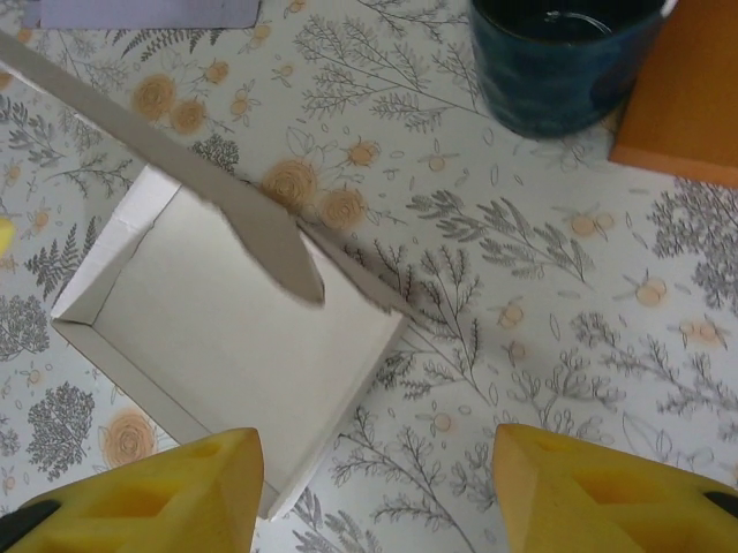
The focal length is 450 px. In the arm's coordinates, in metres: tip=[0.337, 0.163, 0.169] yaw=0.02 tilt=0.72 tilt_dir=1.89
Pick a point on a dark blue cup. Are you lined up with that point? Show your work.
Dark blue cup: pixel (559, 62)
Going straight down, the gripper lands at: (451, 410)
Gap right in the picture ~ 0.061 m
Gap up in the picture ~ 0.141 m
Picture right, in the arm's axes = (cos(yaw), sin(yaw)) = (cos(0.02), sin(0.02)) = (1.000, 0.020)
Picture up, in the arm's axes = (-sin(yaw), cos(yaw)) = (-0.020, 1.000)
Move = gap right * picture right + gap up * picture up = 0.061 * (1.000, 0.020) + 0.141 * (-0.020, 1.000) = (0.058, 0.142) m
Target = tip + move = (0.337, 0.163) + (0.058, 0.142) = (0.395, 0.305) m
Distance to move = sqrt(0.058**2 + 0.142**2) = 0.153 m
Lined up (within 0.02 m)? 0.153 >= 0.02, so no
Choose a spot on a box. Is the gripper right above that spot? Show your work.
Box: pixel (213, 305)
Going straight down, the gripper lands at: (451, 410)
Gap right in the picture ~ -0.149 m
Gap up in the picture ~ 0.067 m
Picture right, in the arm's axes = (cos(yaw), sin(yaw)) = (cos(0.02), sin(0.02)) = (1.000, 0.020)
Picture up, in the arm's axes = (-sin(yaw), cos(yaw)) = (-0.020, 1.000)
Move = gap right * picture right + gap up * picture up = -0.149 * (1.000, 0.020) + 0.067 * (-0.020, 1.000) = (-0.150, 0.064) m
Target = tip + move = (0.337, 0.163) + (-0.150, 0.064) = (0.187, 0.227) m
Distance to move = sqrt((-0.150)**2 + 0.064**2) = 0.163 m
Lined up (within 0.02 m)? 0.163 >= 0.02, so no
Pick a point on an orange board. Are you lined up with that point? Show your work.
Orange board: pixel (680, 121)
Going straight down, the gripper lands at: (451, 410)
Gap right in the picture ~ 0.125 m
Gap up in the picture ~ 0.138 m
Picture right, in the arm's axes = (cos(yaw), sin(yaw)) = (cos(0.02), sin(0.02)) = (1.000, 0.020)
Picture up, in the arm's axes = (-sin(yaw), cos(yaw)) = (-0.020, 1.000)
Move = gap right * picture right + gap up * picture up = 0.125 * (1.000, 0.020) + 0.138 * (-0.020, 1.000) = (0.122, 0.141) m
Target = tip + move = (0.337, 0.163) + (0.122, 0.141) = (0.459, 0.304) m
Distance to move = sqrt(0.122**2 + 0.141**2) = 0.186 m
Lined up (within 0.02 m)? 0.186 >= 0.02, so no
